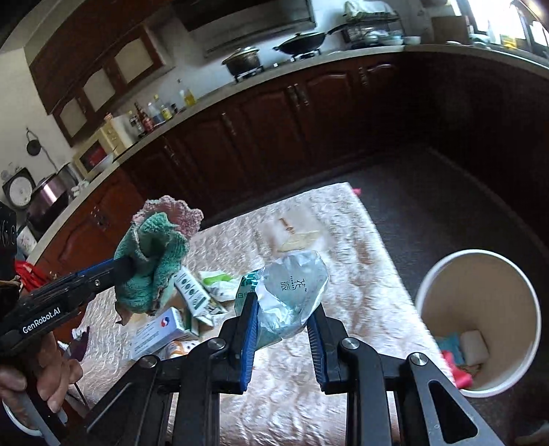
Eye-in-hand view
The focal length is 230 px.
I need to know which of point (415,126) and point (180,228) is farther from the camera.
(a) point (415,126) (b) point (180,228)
a
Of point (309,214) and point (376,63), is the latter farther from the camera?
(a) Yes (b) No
a
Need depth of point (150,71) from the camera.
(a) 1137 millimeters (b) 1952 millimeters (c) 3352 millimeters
a
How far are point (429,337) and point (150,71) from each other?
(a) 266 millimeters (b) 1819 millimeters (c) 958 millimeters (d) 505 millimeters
b
